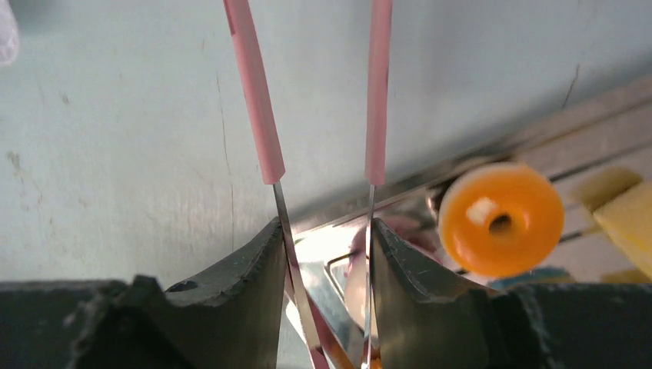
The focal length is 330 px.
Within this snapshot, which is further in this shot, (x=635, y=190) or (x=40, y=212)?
(x=40, y=212)

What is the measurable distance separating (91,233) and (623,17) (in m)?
0.374

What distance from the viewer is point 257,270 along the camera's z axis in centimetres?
9.0

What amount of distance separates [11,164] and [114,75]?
118mm

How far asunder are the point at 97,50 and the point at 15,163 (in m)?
0.117

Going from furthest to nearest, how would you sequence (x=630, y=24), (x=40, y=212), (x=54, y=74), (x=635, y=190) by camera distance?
1. (x=40, y=212)
2. (x=54, y=74)
3. (x=635, y=190)
4. (x=630, y=24)

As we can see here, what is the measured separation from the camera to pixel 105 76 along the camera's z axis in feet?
0.694

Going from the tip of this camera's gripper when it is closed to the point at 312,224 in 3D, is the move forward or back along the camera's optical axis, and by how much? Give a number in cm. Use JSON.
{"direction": "forward", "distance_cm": 7.6}

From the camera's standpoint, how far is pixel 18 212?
0.852ft

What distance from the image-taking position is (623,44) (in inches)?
6.83

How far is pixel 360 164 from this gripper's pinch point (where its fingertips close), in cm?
7.5

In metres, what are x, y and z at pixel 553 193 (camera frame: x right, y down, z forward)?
(0.122, 0.004, 0.178)

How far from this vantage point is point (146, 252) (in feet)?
0.853

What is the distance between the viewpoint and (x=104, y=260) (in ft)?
0.879

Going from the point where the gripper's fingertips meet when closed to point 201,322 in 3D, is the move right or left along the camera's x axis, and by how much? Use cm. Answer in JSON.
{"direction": "left", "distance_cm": 1.7}

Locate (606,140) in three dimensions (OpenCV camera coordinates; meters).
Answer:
(0.161, -0.026, 0.190)

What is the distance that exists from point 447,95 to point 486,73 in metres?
0.024

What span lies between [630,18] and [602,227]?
0.121 m

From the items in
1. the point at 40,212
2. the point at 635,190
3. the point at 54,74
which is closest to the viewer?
the point at 635,190

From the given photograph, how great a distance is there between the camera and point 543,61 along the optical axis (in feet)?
0.592

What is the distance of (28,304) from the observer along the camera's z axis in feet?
0.111

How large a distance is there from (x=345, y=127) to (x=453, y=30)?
80mm

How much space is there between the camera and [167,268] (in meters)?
0.263

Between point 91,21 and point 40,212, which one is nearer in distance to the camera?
point 91,21

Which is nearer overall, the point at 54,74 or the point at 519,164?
the point at 519,164

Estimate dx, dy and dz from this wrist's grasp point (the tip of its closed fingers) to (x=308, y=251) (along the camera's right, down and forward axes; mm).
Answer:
(-14, 30, 90)

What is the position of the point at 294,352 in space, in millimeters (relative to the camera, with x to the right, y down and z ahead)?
(-29, 143, 281)
